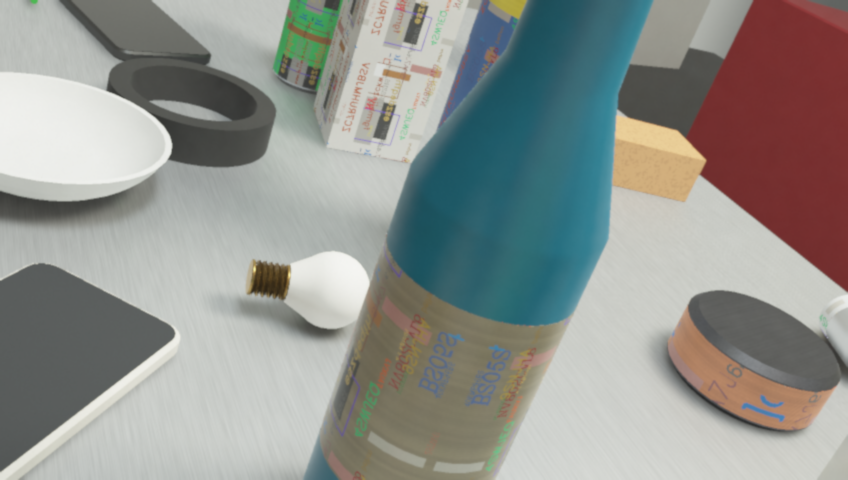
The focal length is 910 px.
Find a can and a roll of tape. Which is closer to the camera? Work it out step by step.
Can: at (753, 361), depth ≈ 45.3 cm
Roll of tape: at (205, 94), depth ≈ 59.0 cm
Depths: 45.3 < 59.0
Closer: can
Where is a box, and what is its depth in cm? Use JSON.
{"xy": [654, 160], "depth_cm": 70.6}
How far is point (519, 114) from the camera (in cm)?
23.1
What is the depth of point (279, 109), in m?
0.63
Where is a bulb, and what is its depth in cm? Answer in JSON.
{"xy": [313, 287], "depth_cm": 40.2}
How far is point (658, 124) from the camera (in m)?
4.30
